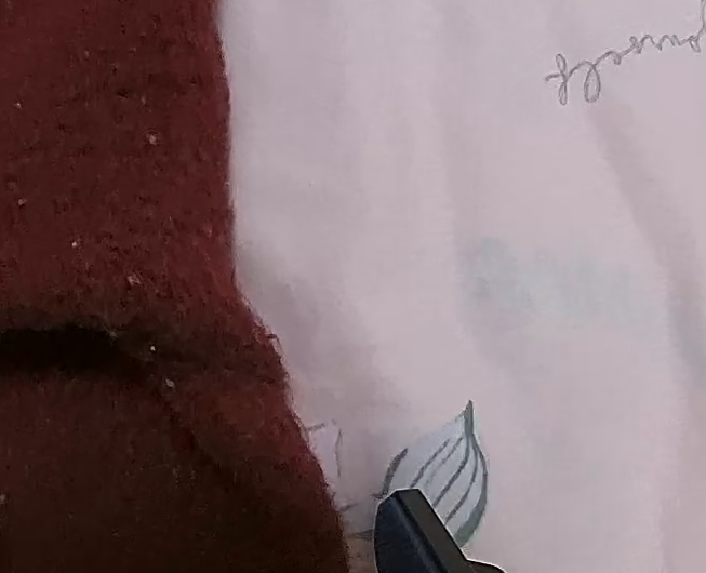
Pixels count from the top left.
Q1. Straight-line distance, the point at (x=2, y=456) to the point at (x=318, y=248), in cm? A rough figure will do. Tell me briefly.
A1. Close to 8 centimeters.

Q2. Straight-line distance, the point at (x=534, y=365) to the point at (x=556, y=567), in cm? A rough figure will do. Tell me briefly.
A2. Close to 4 centimeters.

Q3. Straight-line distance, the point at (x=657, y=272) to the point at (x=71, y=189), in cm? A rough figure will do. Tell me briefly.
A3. Close to 14 centimeters.

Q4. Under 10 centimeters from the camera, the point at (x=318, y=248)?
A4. No.

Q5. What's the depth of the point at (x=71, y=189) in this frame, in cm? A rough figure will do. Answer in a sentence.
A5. The camera is 12 centimeters from the point at (x=71, y=189).

